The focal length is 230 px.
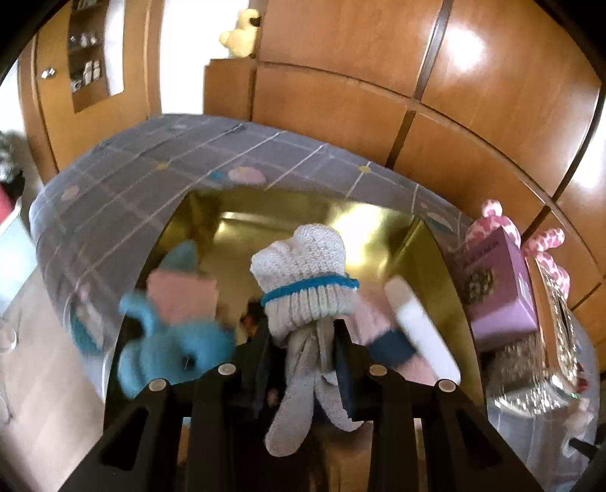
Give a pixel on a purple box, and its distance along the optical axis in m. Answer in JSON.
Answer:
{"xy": [499, 287], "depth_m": 0.154}

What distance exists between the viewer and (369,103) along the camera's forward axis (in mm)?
377

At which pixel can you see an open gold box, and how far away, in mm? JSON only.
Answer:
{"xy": [435, 273], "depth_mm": 220}

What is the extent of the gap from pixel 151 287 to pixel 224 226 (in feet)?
0.43

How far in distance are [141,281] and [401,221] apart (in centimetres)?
27.7

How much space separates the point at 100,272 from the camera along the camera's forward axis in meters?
0.19

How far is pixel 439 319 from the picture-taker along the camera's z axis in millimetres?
199

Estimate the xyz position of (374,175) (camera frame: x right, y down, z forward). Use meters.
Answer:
(0.135, -0.164, 0.393)

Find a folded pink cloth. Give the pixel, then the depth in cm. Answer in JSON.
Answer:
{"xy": [181, 298], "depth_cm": 15.3}

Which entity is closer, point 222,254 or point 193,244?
point 193,244

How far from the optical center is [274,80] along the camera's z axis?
42.3cm

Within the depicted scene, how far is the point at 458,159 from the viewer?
1.175 ft

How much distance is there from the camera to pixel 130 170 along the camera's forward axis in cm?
32.2

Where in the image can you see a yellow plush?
(242, 34)

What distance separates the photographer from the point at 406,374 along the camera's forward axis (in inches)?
5.62

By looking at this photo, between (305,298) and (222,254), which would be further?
(222,254)

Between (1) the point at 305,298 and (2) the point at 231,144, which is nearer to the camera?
(1) the point at 305,298

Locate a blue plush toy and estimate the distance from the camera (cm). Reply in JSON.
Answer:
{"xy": [170, 352], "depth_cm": 10.4}

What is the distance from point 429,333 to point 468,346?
6.3cm

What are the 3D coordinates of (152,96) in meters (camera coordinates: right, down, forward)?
(-1.068, -1.208, 1.079)

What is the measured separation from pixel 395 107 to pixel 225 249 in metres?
0.42
